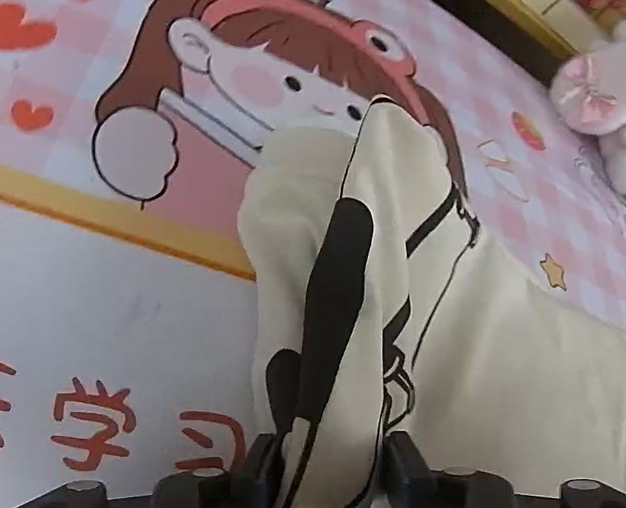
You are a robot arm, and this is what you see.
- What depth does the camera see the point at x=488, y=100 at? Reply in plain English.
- The range from the camera to the point at x=488, y=100 is 39.5cm.
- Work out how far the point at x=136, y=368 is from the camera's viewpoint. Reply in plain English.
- From where the picture was taken, the point at x=136, y=368 is about 15.9cm away.
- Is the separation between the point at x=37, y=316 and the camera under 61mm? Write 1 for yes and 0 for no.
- 0
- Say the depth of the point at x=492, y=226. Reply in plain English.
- The estimated depth of the point at x=492, y=226 from the camera is 30.7cm.
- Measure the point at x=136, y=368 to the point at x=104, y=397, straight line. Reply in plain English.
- The straight-line distance between the point at x=136, y=368 and the point at x=104, y=397 is 1.4cm.
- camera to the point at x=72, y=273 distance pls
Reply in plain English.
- From where the picture was taken, the point at x=72, y=273 is about 16.3cm away.
